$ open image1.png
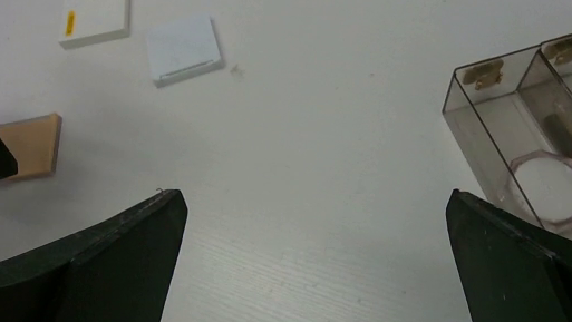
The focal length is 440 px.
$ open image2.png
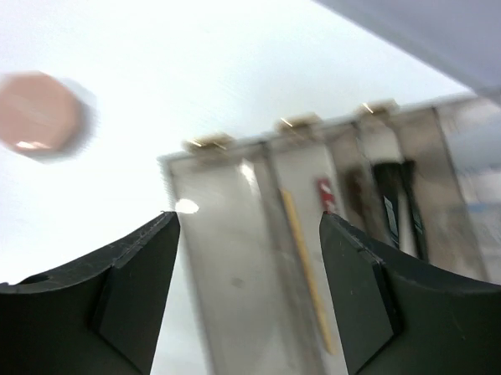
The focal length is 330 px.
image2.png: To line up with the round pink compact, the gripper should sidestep left.
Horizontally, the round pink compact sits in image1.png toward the right.
